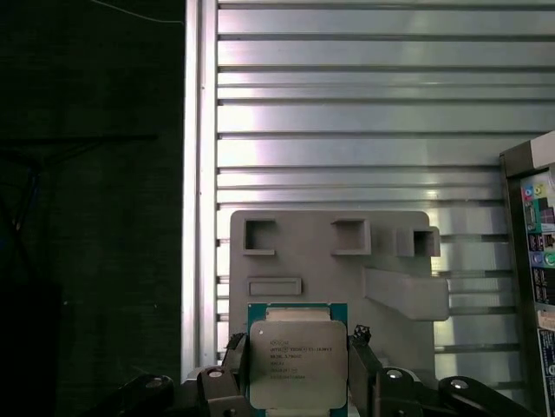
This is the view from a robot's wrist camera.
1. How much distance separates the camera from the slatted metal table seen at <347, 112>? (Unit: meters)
Approximately 0.393 m.
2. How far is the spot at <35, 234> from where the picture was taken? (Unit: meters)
Approximately 1.185 m.
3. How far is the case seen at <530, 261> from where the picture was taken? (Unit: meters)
Approximately 0.361 m.
